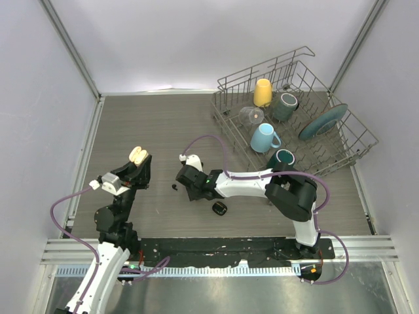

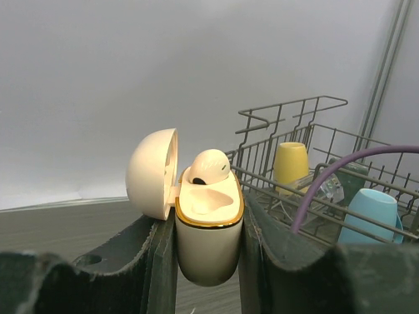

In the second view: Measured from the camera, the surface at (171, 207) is 4.5 inches away.
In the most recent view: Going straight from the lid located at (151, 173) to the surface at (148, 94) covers 23.9 inches.
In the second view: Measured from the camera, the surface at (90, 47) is 23.8 inches away.
